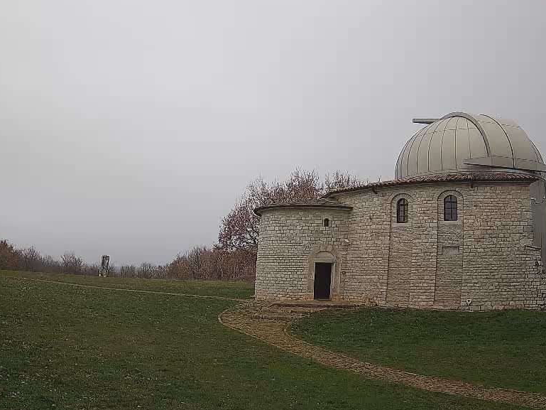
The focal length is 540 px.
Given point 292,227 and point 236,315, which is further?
point 292,227

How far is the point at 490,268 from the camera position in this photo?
78.3 ft

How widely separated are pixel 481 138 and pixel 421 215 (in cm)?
459

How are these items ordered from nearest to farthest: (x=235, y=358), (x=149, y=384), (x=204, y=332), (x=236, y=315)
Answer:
(x=149, y=384) < (x=235, y=358) < (x=204, y=332) < (x=236, y=315)

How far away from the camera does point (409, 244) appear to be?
2520cm

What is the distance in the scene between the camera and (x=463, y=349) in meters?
17.9

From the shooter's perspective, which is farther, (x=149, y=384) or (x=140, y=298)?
(x=140, y=298)

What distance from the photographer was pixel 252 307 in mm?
24668

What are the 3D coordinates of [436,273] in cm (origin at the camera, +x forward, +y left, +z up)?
(2454, -712, -303)

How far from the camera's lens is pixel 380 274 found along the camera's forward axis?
25.8 metres

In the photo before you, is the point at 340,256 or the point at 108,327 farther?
the point at 340,256

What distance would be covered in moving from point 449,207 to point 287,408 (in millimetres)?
16454

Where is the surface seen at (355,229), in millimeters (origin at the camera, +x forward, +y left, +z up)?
(27296, -4032, -1229)

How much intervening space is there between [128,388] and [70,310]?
9.09m

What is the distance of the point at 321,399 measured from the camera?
459 inches

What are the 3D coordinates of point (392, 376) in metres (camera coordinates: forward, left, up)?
(14.47, -3.10, -4.47)

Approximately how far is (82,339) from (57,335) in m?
0.70

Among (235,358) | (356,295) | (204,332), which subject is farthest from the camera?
(356,295)

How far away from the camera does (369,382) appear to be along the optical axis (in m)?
13.5

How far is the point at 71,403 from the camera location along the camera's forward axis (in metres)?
9.31

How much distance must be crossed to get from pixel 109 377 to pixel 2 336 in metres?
4.01

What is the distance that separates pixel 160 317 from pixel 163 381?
28.9ft

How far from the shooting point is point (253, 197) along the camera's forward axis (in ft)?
152
